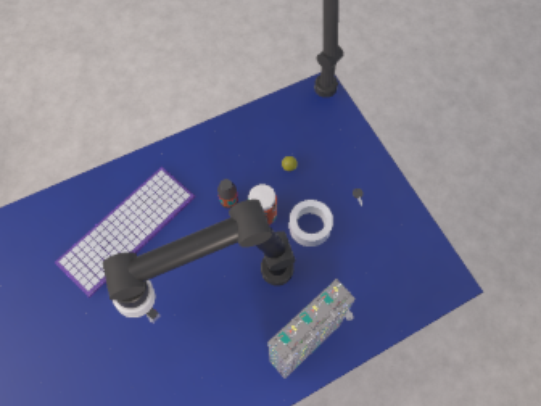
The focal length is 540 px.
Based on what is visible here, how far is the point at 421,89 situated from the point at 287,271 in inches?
65.65

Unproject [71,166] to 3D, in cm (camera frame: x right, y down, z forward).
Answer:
(-90.5, -16.8, 251.2)

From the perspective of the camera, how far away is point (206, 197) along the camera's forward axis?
4.822 ft

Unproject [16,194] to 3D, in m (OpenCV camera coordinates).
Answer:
(-1.120, -0.043, 2.463)

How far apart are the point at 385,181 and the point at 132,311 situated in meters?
0.75

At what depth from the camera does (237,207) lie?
1008 mm

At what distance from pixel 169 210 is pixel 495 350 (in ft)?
4.92

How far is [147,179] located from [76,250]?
0.25 metres

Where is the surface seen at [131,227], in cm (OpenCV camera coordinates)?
(-35.7, 6.2, 142.1)

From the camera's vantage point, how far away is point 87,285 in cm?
136.5

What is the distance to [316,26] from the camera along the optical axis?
281.9cm

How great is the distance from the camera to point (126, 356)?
4.322 feet

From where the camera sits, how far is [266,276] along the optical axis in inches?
53.13

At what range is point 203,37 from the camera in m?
2.79

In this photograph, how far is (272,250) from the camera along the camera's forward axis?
1146 mm

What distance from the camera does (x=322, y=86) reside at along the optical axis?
61.44 inches

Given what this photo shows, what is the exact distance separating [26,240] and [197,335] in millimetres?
509

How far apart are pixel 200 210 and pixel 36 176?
136.1cm
